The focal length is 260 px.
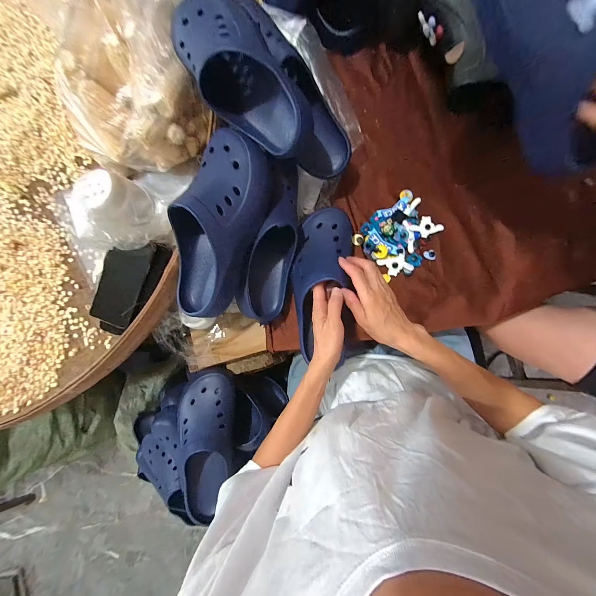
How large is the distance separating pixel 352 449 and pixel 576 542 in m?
0.155

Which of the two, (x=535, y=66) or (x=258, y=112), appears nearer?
(x=535, y=66)

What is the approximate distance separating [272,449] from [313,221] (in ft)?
1.226

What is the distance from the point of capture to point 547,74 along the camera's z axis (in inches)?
9.70

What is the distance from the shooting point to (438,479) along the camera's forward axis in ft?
0.660

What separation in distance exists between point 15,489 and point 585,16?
244.8 centimetres

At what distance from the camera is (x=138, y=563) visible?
1.286 metres

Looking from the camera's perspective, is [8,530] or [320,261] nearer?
[320,261]

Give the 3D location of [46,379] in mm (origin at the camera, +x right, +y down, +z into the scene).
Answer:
(-524, 169, 532)

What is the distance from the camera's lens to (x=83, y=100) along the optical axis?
0.398m

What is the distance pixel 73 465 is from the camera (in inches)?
54.34

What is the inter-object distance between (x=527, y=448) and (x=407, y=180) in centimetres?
45.5

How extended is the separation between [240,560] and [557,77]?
528 mm

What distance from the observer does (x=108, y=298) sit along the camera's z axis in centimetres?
49.6

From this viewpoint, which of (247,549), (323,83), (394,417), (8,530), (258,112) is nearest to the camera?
(247,549)

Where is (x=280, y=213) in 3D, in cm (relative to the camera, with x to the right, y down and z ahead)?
(-2.9, -13.9, 41.9)

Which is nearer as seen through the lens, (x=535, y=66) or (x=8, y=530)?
(x=535, y=66)

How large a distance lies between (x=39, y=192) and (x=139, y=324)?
44.4 centimetres

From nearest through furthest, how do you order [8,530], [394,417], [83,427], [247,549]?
[247,549] < [394,417] < [83,427] < [8,530]

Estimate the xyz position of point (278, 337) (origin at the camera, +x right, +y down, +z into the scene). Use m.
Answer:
(-0.037, 0.079, 0.504)

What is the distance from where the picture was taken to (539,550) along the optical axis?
0.155m

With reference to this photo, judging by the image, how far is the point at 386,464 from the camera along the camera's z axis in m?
0.237

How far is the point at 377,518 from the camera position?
0.604 feet
